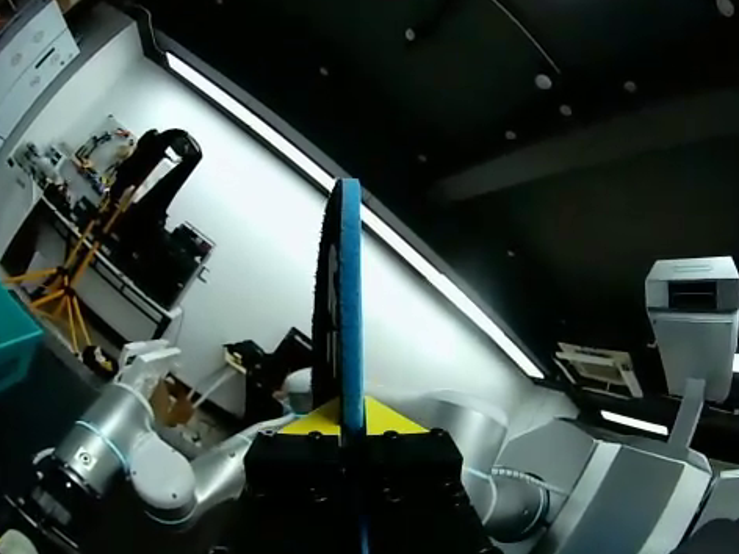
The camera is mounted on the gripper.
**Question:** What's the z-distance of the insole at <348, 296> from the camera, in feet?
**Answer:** The depth is 0.3 ft.

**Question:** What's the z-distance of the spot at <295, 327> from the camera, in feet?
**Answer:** The depth is 10.0 ft.

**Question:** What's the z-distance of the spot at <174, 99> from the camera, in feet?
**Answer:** The depth is 8.6 ft.

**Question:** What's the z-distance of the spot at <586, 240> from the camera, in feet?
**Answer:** The depth is 8.3 ft.

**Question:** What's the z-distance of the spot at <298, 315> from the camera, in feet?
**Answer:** The depth is 10.3 ft.

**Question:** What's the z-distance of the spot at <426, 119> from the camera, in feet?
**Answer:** The depth is 8.7 ft.

